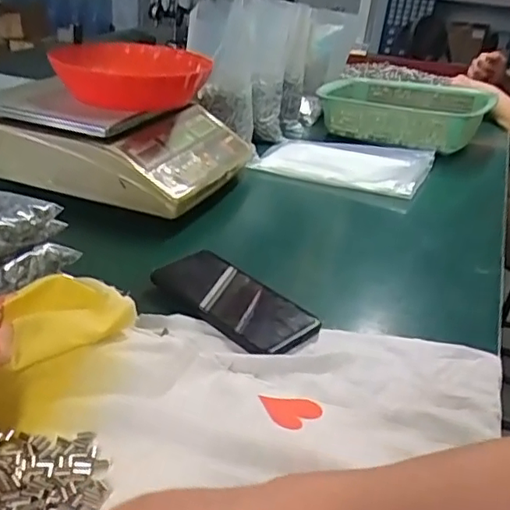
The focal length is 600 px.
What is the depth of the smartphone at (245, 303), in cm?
56.6
